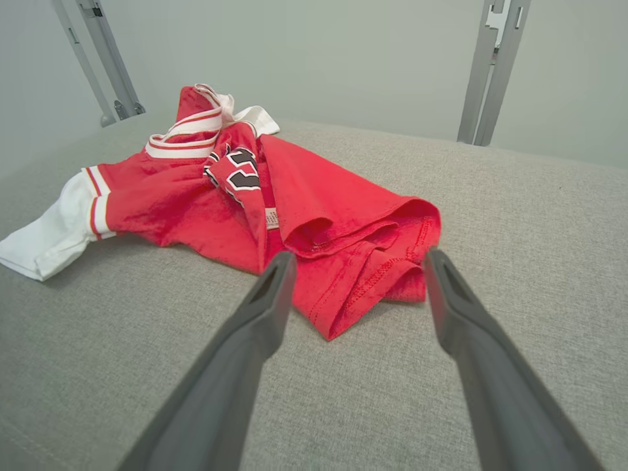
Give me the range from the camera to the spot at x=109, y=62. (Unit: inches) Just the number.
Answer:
37
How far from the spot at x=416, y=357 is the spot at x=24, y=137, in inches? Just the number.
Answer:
39
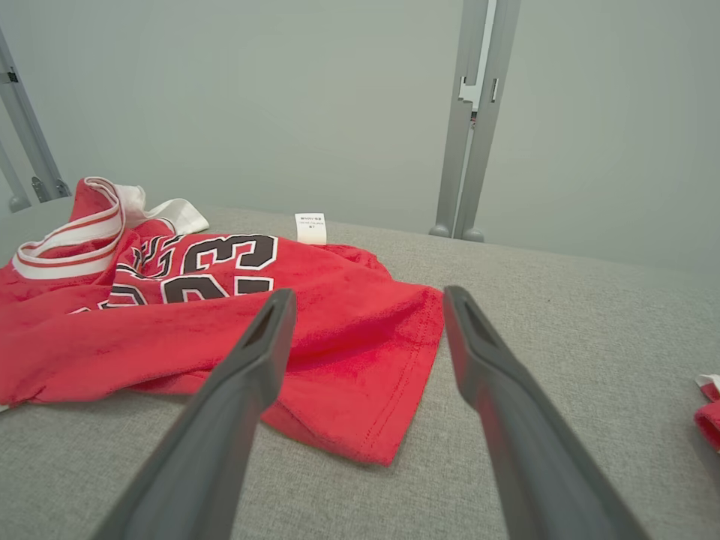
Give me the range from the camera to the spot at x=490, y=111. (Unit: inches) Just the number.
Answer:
24
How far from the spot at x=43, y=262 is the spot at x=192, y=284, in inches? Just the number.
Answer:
6
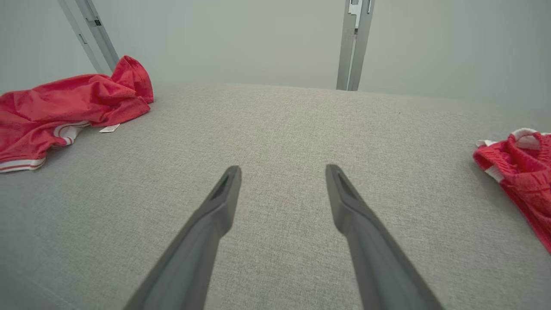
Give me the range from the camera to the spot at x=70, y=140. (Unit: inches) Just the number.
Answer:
14
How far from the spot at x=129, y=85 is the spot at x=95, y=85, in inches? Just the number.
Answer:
2
